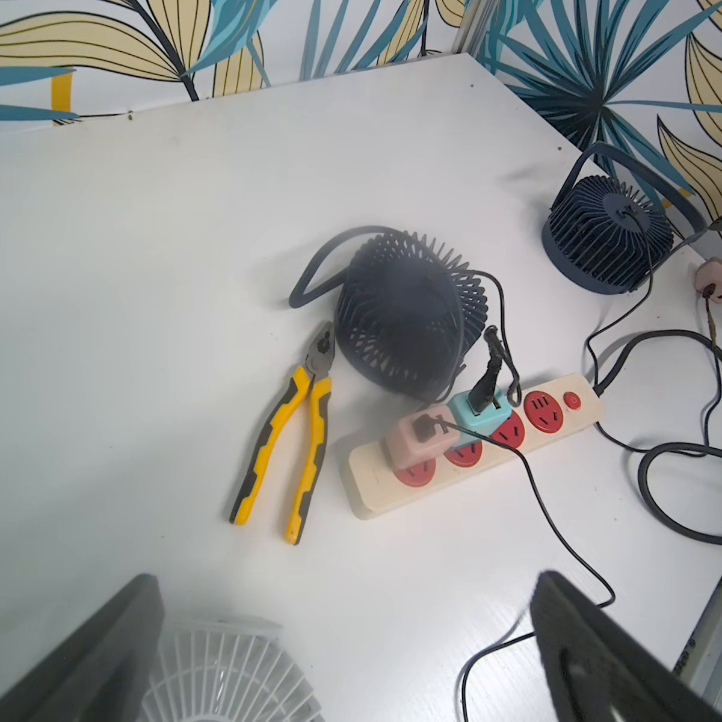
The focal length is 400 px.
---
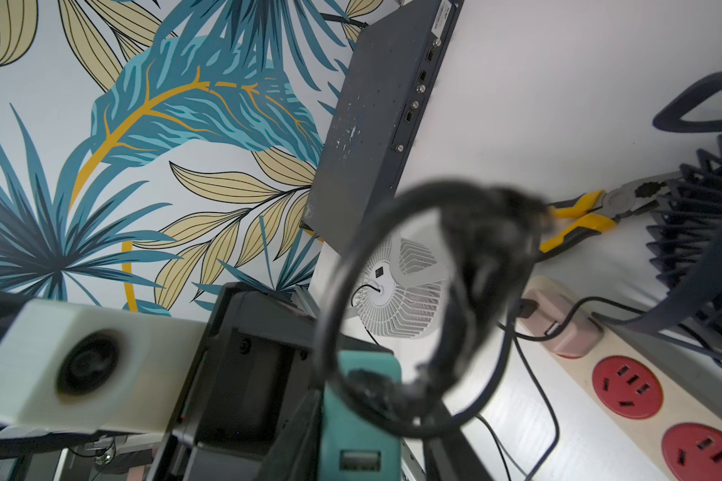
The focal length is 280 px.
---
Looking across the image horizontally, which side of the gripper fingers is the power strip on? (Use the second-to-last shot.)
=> Right
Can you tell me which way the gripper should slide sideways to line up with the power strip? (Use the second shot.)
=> Right
